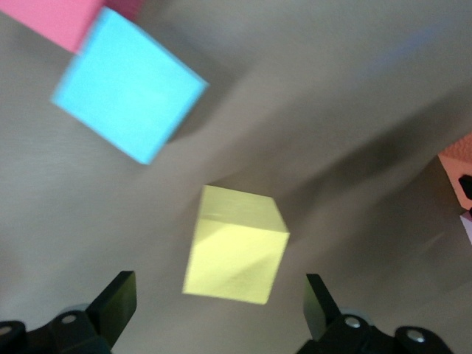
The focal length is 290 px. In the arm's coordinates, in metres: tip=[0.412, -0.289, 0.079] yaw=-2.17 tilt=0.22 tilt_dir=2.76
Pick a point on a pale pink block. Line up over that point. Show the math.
Pale pink block: pixel (64, 21)
Going straight down, the gripper lands at: (220, 261)
Error right in the image ≈ -0.074 m
Error up in the image ≈ 0.143 m
Image right, in the arm's axes = (cos(yaw), sin(yaw)) = (cos(-2.17), sin(-2.17)) = (-0.564, -0.826)
Image up, in the arm's axes = (-sin(yaw), cos(yaw)) = (0.826, -0.564)
Move = error right · image right + error up · image up = -0.074 · (-0.564, -0.826) + 0.143 · (0.826, -0.564) = (0.160, -0.020) m
Goal = tip + move = (0.412, -0.289) + (0.160, -0.020) = (0.572, -0.309) m
Length of the move = √(0.160² + (-0.020)²) = 0.161 m
Lined up before moving (within 0.02 m)? 0.161 ≥ 0.02, so no
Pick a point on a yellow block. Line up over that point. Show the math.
Yellow block: pixel (241, 232)
Going straight down, the gripper lands at: (220, 261)
Error right in the image ≈ 0.014 m
Error up in the image ≈ 0.020 m
Image right, in the arm's axes = (cos(yaw), sin(yaw)) = (cos(-2.17), sin(-2.17)) = (-0.564, -0.826)
Image up, in the arm's axes = (-sin(yaw), cos(yaw)) = (0.826, -0.564)
Move = error right · image right + error up · image up = 0.014 · (-0.564, -0.826) + 0.020 · (0.826, -0.564) = (0.009, -0.023) m
Goal = tip + move = (0.412, -0.289) + (0.009, -0.023) = (0.421, -0.312) m
Length of the move = √(0.009² + (-0.023)²) = 0.025 m
Lined up before moving (within 0.02 m)? 0.025 ≥ 0.02, so no
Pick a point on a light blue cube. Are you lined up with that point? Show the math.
Light blue cube: pixel (125, 86)
Going straight down, the gripper lands at: (220, 261)
Error right in the image ≈ -0.048 m
Error up in the image ≈ 0.111 m
Image right, in the arm's axes = (cos(yaw), sin(yaw)) = (cos(-2.17), sin(-2.17)) = (-0.564, -0.826)
Image up, in the arm's axes = (-sin(yaw), cos(yaw)) = (0.826, -0.564)
Move = error right · image right + error up · image up = -0.048 · (-0.564, -0.826) + 0.111 · (0.826, -0.564) = (0.119, -0.023) m
Goal = tip + move = (0.412, -0.289) + (0.119, -0.023) = (0.531, -0.312) m
Length of the move = √(0.119² + (-0.023)²) = 0.121 m
Lined up (within 0.02 m)? 0.121 ≥ 0.02, so no
